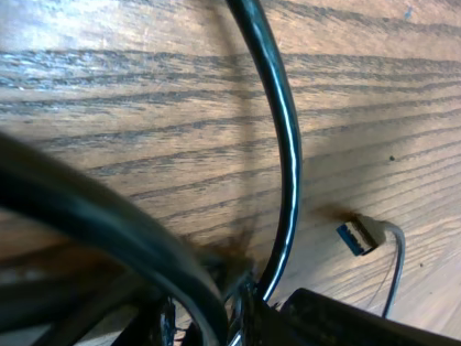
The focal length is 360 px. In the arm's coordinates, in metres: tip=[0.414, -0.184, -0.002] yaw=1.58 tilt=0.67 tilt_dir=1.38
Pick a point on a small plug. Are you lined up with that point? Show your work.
Small plug: pixel (361, 231)
Where the gripper would land, going straight down: (206, 309)
Gap right in the image ~ 0.082 m
Gap up in the image ~ -0.017 m, ignoring height (the point only appears above the landing spot because of the viewpoint)
Image right, in the arm's axes = (cos(yaw), sin(yaw)) = (cos(1.58), sin(1.58)) = (-0.009, 1.000)
Image up, in the arm's axes = (-sin(yaw), cos(yaw)) = (-1.000, -0.009)
Move = gap right * image right + gap up * image up = 0.082 * (-0.009, 1.000) + (-0.017) * (-1.000, -0.009) = (0.016, 0.082) m
Target = tip + move = (0.414, -0.184) + (0.016, 0.082) = (0.430, -0.102) m
Distance to move = sqrt(0.016**2 + 0.082**2) = 0.084 m
Lined up (within 0.02 m)? 0.084 >= 0.02, so no
